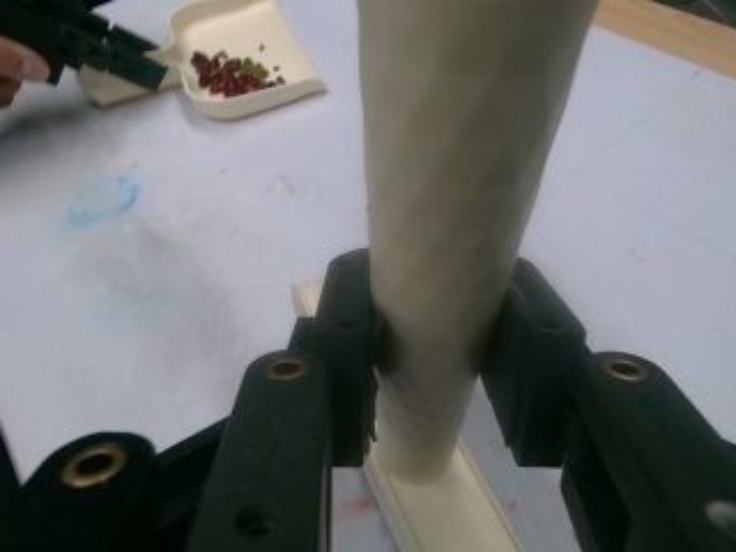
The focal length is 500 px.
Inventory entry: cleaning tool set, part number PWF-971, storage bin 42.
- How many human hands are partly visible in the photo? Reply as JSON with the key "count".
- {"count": 1}
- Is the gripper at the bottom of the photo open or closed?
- Closed around a cream shaft
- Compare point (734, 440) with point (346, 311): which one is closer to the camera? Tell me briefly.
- Point (346, 311) is nearer the lens.
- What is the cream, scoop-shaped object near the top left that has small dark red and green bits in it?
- It is a dustpan.
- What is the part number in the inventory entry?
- The part number is PWF-971.
